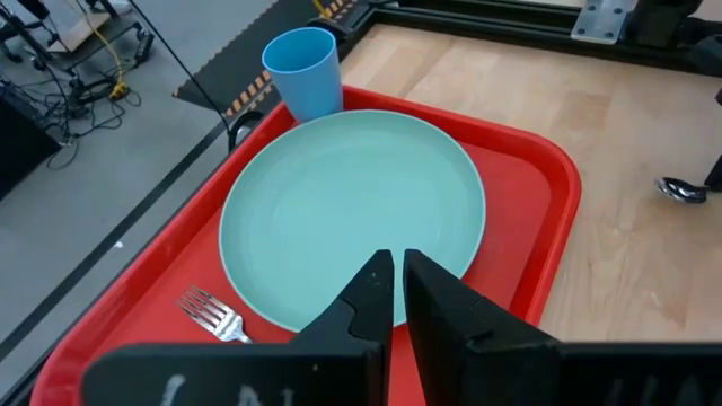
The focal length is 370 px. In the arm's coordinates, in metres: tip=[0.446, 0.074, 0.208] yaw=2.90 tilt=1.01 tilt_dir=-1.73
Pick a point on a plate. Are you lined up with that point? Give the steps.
Plate: at (352, 203)
Where the gripper would land if lowered vertically: (416, 399)
Error right in the image ≈ -0.049 m
Error up in the image ≈ 0.183 m
Image right, in the arm's axes = (cos(yaw), sin(yaw)) = (cos(2.90), sin(2.90)) = (-0.971, 0.239)
Image up, in the arm's axes = (-sin(yaw), cos(yaw)) = (-0.239, -0.971)
Move = error right · image right + error up · image up = -0.049 · (-0.971, 0.239) + 0.183 · (-0.239, -0.971) = (0.004, -0.189) m
Goal = tip + move = (0.446, 0.074) + (0.004, -0.189) = (0.450, -0.115) m
Distance to move = √(0.004² + (-0.189)²) = 0.189 m
Lined up (within 0.02 m)? 0.189 ≥ 0.02, so no
